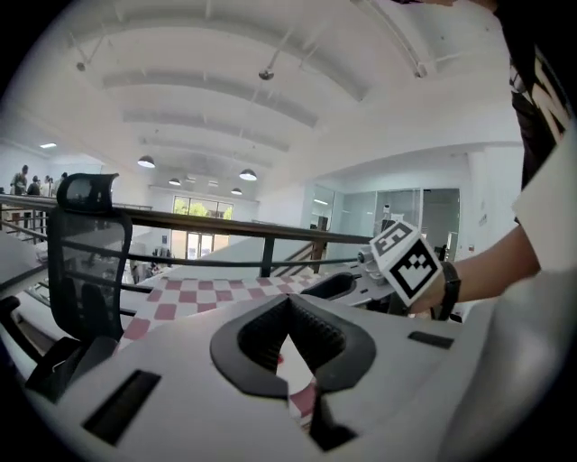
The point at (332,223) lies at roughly 4462 millimeters from the camera.
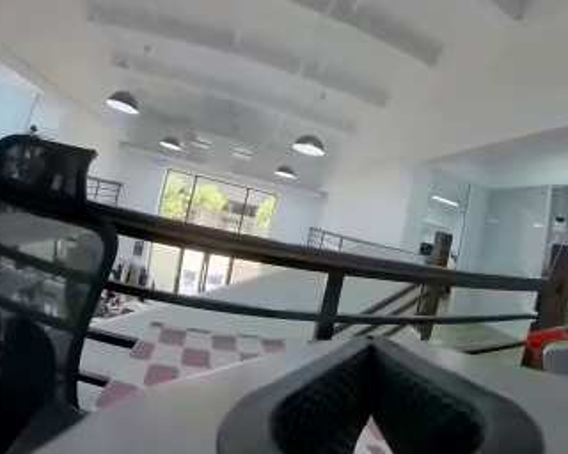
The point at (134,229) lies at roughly 804 millimeters from the camera.
